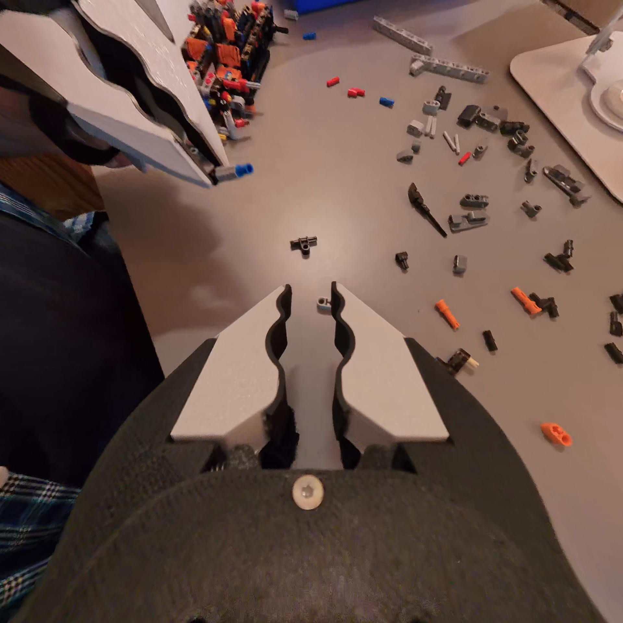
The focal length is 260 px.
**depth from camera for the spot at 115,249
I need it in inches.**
11.6 inches

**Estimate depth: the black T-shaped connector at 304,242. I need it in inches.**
8.9 inches

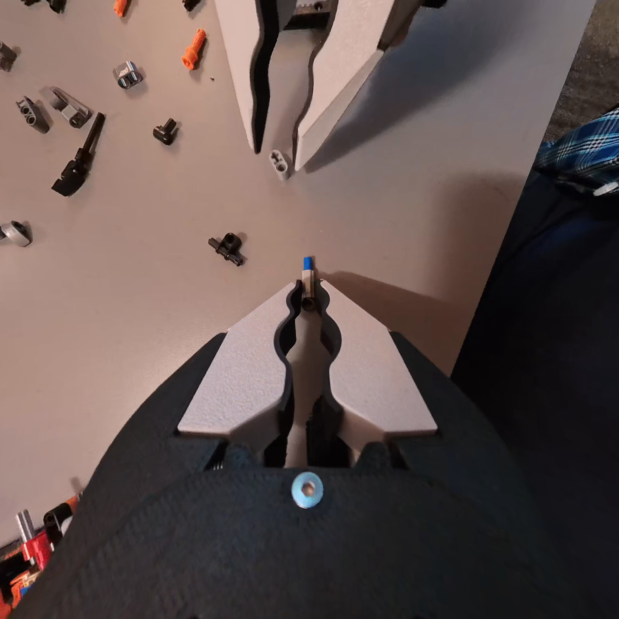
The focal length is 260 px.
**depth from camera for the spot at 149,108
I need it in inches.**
6.7 inches

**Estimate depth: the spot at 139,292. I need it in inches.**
6.4 inches

